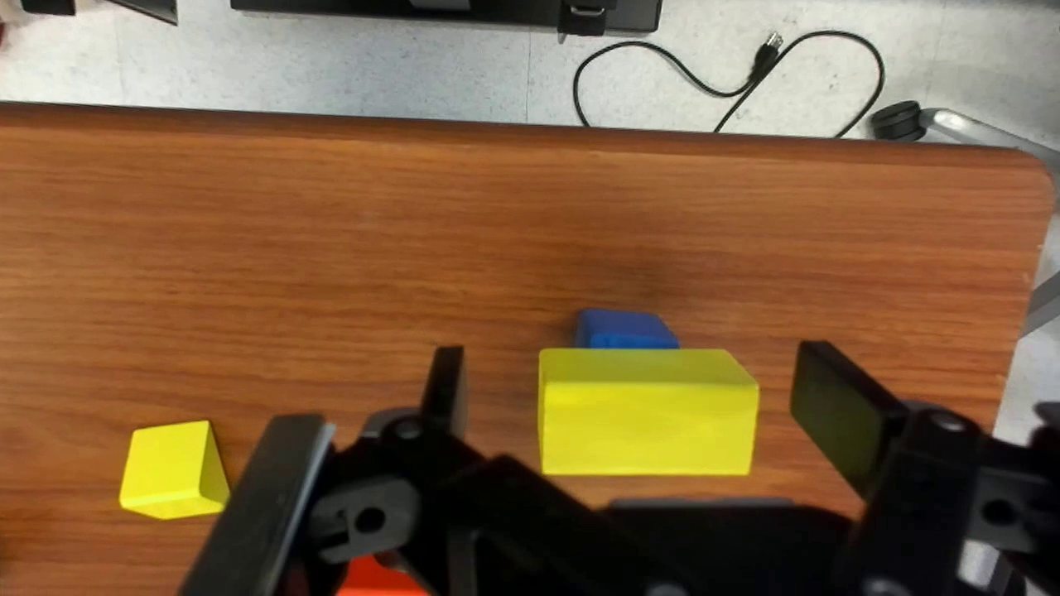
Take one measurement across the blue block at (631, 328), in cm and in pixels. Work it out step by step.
True size ~ 3.2 cm
Opposite edges: (576, 328), (669, 329)
Size in pixels = sqrt((669 - 576)**2 + (329 - 328)**2) = 93 px
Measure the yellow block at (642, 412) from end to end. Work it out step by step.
True size ~ 5.6 cm
Opposite edges: (537, 412), (758, 413)
Size in pixels = sqrt((758 - 537)**2 + (413 - 412)**2) = 221 px
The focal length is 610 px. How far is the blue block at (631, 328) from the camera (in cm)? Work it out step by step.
Depth = focal length * true size / size in pixels = 610 * 3.2 / 93 = 21.0 cm
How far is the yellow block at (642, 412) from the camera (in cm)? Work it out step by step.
Depth = focal length * true size / size in pixels = 610 * 5.6 / 221 = 15.5 cm
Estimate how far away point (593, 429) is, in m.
0.157
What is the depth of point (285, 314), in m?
0.226
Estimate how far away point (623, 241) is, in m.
0.220
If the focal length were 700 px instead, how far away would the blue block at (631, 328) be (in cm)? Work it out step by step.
Depth = focal length * true size / size in pixels = 700 * 3.2 / 93 = 24.1 cm
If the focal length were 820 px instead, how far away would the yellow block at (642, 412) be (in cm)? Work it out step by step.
Depth = focal length * true size / size in pixels = 820 * 5.6 / 221 = 20.8 cm
